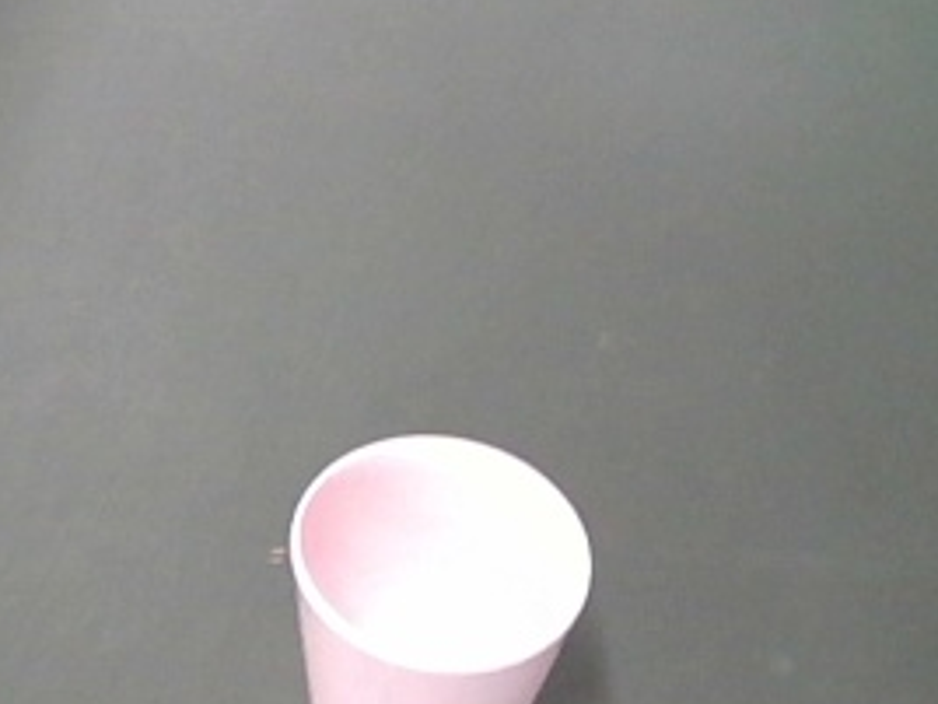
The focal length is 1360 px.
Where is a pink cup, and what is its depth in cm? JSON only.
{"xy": [439, 558], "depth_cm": 37.7}
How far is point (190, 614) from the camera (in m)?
0.42
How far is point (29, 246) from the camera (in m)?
0.55
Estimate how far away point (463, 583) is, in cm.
37.6
